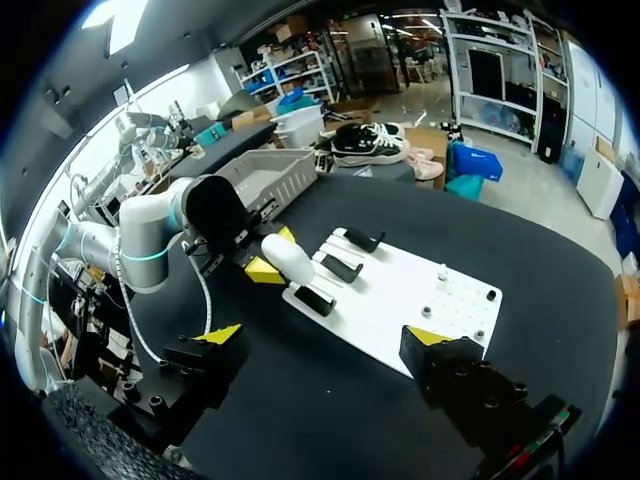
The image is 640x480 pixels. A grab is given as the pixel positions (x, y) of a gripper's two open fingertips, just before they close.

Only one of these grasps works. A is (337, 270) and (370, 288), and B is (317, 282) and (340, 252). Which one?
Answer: B

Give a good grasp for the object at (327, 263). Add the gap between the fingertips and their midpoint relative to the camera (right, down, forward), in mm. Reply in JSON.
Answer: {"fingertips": [[335, 285], [350, 263]], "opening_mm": 43, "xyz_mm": [28, 34, 307]}

